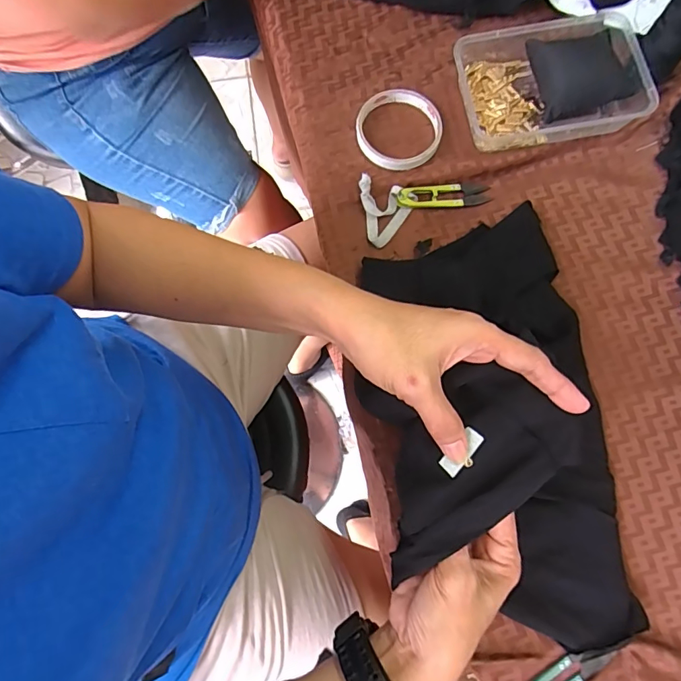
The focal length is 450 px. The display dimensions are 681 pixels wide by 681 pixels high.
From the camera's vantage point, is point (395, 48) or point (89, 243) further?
point (395, 48)

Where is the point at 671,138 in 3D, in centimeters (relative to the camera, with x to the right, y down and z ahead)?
(33.0, -20.1, 44.6)

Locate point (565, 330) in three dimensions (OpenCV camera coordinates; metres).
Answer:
(0.207, -0.009, 0.412)

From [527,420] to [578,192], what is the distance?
0.294 meters

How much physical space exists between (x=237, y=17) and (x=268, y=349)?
0.520 metres

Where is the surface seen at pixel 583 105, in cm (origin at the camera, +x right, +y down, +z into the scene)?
(23.8, -23.1, 43.9)

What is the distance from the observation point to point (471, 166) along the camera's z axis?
17.60 inches

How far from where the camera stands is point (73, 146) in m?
0.622

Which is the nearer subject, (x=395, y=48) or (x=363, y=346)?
(x=363, y=346)

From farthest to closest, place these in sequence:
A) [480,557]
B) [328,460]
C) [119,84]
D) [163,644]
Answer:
[328,460] → [119,84] → [163,644] → [480,557]

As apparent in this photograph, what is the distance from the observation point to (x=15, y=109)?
621mm

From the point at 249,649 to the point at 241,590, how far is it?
0.055m

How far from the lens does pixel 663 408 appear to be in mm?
412

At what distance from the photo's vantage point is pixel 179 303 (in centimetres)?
32.7

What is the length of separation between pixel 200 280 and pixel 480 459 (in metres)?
0.219

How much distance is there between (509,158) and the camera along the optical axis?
451mm

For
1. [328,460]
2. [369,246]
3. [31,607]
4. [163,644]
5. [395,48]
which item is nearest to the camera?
[31,607]

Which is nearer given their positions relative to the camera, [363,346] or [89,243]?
[363,346]

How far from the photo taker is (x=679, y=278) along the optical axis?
429 millimetres

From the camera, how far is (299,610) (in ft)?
1.535

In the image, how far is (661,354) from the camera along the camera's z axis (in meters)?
0.423

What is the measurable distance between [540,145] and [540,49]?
0.088 meters

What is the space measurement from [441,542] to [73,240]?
0.313 m
